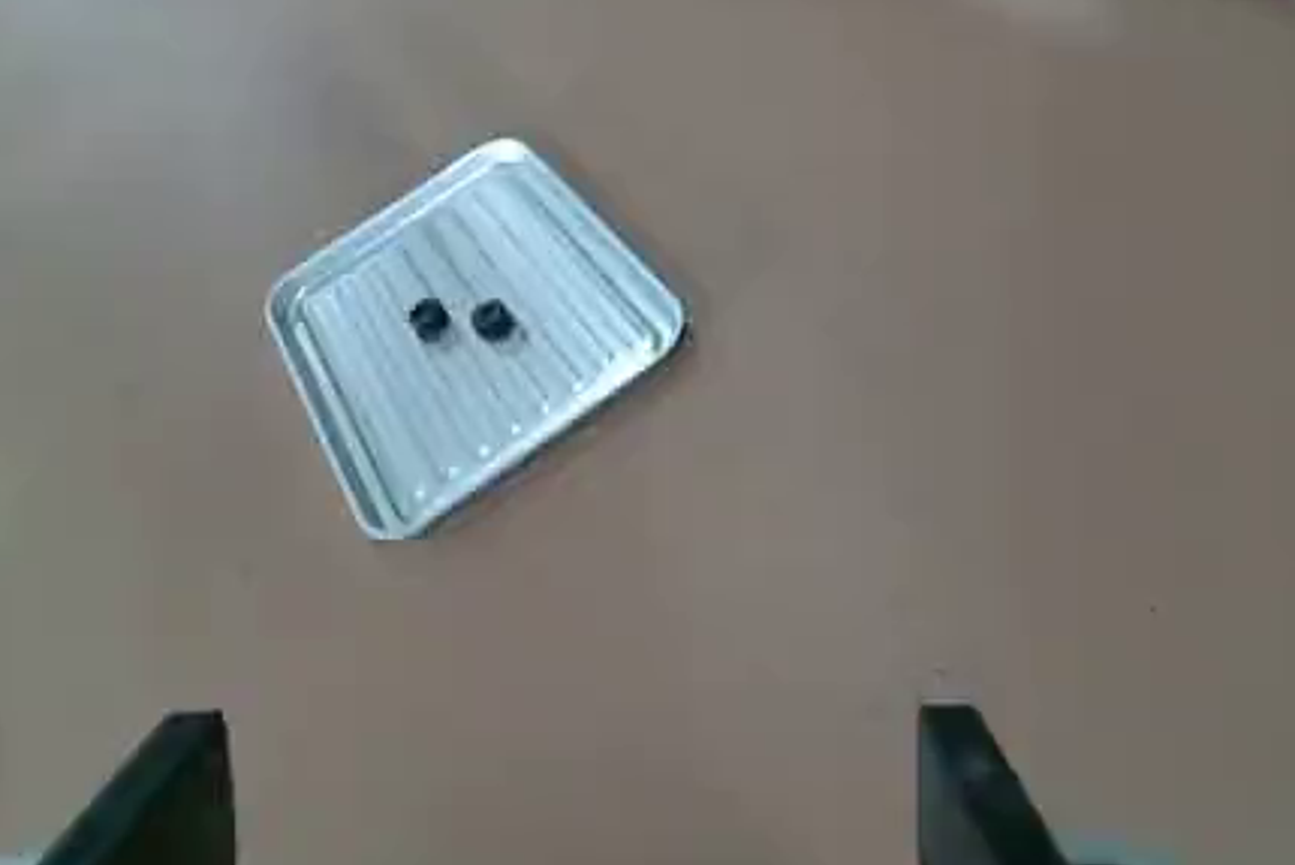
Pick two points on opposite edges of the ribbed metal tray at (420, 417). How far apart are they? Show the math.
Real size ~ 20.1 cm
Opposite edges: (316, 431), (605, 224)
Size in the image = sqrt((605 - 316)**2 + (431 - 224)**2) = 355 px
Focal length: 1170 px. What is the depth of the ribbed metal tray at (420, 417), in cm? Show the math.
Distance from the camera = focal length * real size / size in the image = 1170 * 20.1 / 355 = 66.2 cm
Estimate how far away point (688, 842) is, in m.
0.437
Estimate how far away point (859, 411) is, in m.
0.541
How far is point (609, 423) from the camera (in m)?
0.590
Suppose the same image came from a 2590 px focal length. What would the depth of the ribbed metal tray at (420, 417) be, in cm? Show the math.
Distance from the camera = focal length * real size / size in the image = 2590 * 20.1 / 355 = 146.6 cm
